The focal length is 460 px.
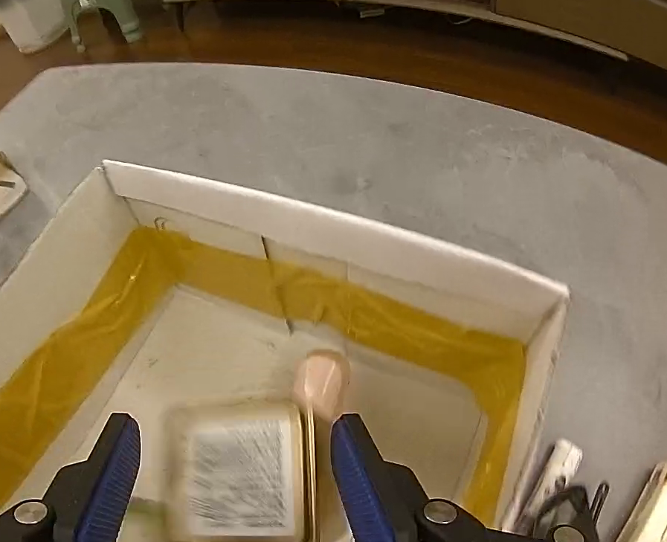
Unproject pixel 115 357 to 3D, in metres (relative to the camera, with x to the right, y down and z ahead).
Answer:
(-0.132, 0.053, 0.254)

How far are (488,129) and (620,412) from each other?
10.10 inches

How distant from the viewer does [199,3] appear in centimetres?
163.7

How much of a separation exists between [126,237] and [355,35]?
138.4 cm

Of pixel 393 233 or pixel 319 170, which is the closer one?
pixel 393 233

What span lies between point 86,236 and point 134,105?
30.9 cm

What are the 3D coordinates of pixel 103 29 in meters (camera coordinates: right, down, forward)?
(-0.941, -1.099, 1.628)

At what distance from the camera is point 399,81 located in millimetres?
1209

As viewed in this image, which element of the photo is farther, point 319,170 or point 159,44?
point 159,44

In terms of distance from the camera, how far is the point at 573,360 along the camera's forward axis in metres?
0.260

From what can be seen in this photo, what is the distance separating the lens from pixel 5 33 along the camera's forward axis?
199.9cm

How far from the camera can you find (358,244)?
0.176 m

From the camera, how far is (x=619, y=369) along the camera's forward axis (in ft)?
0.833

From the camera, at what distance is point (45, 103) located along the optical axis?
490 mm

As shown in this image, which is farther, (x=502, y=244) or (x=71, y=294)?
(x=502, y=244)

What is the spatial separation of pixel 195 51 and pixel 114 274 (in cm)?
144.3

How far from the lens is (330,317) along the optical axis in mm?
234

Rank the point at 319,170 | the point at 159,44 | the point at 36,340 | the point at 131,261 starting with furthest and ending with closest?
the point at 159,44 > the point at 319,170 > the point at 131,261 > the point at 36,340

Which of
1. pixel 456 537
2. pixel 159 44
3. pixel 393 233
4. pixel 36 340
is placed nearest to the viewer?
pixel 456 537

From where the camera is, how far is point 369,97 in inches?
16.38

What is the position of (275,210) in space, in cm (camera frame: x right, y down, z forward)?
(-2.3, -2.4, 18.2)

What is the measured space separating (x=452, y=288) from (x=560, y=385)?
0.140 m

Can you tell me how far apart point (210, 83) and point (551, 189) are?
1.166 feet
